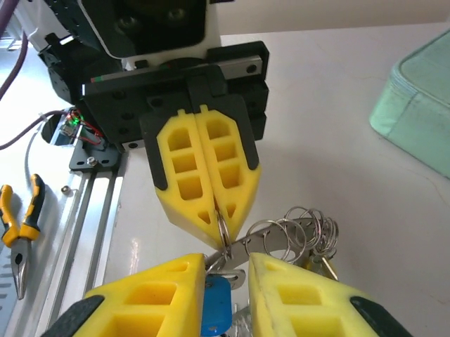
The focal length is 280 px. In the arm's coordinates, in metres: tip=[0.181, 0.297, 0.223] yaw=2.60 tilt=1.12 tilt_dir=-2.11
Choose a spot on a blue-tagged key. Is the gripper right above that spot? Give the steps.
Blue-tagged key: at (218, 315)
Spot straight below the gripper: (227, 292)
Offset right in the picture ≈ -0.005 m
Offset up in the picture ≈ -0.008 m
Picture right, in the arm's axes = (cos(yaw), sin(yaw)) = (cos(2.60), sin(2.60)) = (-0.857, 0.516)
Picture up, in the arm's axes = (-sin(yaw), cos(yaw)) = (-0.516, -0.857)
Move = offset right × picture right + offset up × picture up = -0.005 × (-0.857, 0.516) + (-0.008) × (-0.516, -0.857) = (0.008, 0.004) m
Target = tip + move = (0.181, 0.297) + (0.008, 0.004) = (0.189, 0.301) m
Distance to move = √(0.008² + 0.004²) = 0.009 m
Lined up (within 0.02 m)? 0.009 < 0.02, so yes
